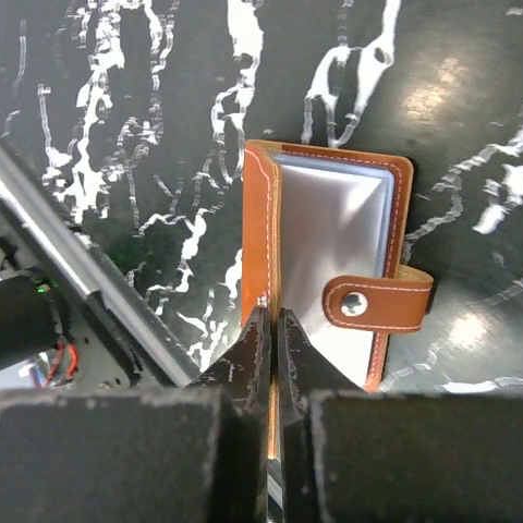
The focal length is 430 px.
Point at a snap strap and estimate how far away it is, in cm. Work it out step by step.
Position in the image: (375, 302)
Edges: (323, 307), (429, 296)
Size in the image = √((429 - 323)² + (307 - 296)²) = 107 px
True size ≈ 3.9 cm
Distance = focal length · true size / size in the image = 430 · 3.9 / 107 = 15.7 cm
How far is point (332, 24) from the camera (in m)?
0.16
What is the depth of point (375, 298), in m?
0.16
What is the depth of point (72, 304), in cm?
31.1
